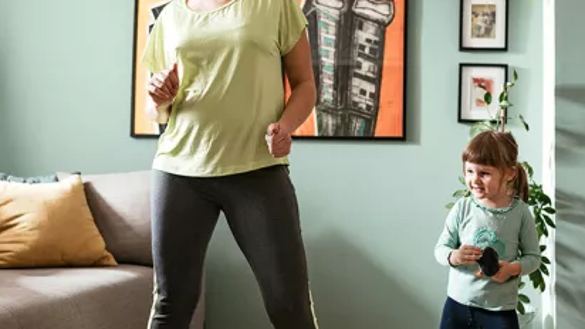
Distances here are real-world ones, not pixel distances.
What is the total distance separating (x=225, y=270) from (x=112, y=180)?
68 cm

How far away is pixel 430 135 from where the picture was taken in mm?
3015

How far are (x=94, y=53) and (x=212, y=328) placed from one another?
1372mm

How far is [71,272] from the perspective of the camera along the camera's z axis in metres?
2.25

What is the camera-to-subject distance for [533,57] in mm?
2964

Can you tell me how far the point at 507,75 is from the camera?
297 centimetres

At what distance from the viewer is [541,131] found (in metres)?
2.95

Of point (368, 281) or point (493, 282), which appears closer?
point (493, 282)

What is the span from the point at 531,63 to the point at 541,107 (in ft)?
0.65

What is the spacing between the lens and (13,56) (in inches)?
132

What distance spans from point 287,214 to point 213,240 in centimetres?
162

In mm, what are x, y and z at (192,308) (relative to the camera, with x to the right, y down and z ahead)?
(-231, 336, 1634)

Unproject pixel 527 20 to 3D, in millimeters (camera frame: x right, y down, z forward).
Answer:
(1040, -639, 2981)

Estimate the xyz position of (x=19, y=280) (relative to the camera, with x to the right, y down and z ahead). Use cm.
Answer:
(-75, 32, 199)

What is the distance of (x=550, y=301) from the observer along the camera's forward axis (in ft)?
9.15

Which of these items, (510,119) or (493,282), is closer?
(493,282)

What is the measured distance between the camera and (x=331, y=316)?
9.96 feet

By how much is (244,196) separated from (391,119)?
1.59m

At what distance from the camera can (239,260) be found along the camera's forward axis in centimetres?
311

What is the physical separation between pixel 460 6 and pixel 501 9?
0.18 metres
